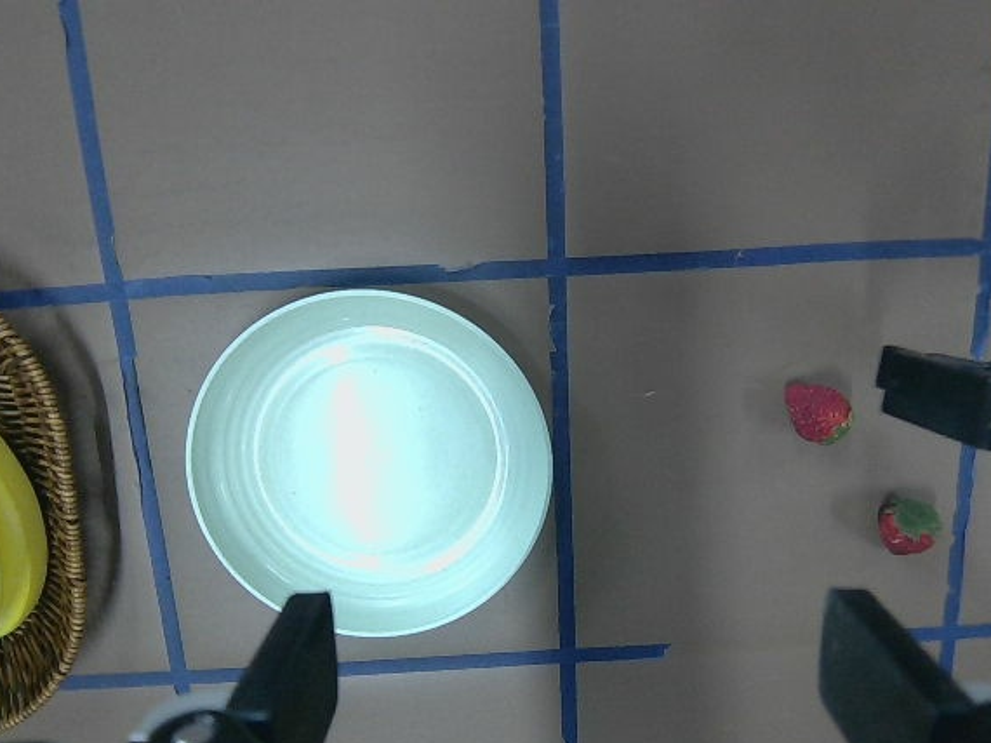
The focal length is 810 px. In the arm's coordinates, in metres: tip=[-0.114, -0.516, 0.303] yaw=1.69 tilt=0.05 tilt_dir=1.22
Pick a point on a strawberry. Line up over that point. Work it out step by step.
Strawberry: pixel (819, 409)
Spot straight below the gripper: (525, 360)
Error right in the image ≈ 0.159 m
Error up in the image ≈ -0.027 m
Image right, in the arm's axes = (cos(yaw), sin(yaw)) = (cos(1.69), sin(1.69)) = (-0.119, 0.993)
Image up, in the arm's axes = (-sin(yaw), cos(yaw)) = (-0.993, -0.119)
Move = error right × image right + error up × image up = 0.159 × (-0.119, 0.993) + (-0.027) × (-0.993, -0.119) = (0.008, 0.161) m
New position = tip + move = (-0.114, -0.516) + (0.008, 0.161) = (-0.106, -0.355) m
Distance to move = √(0.008² + 0.161²) = 0.161 m
Lined up before the move (within 0.02 m)? 0.161 ≥ 0.02, so no
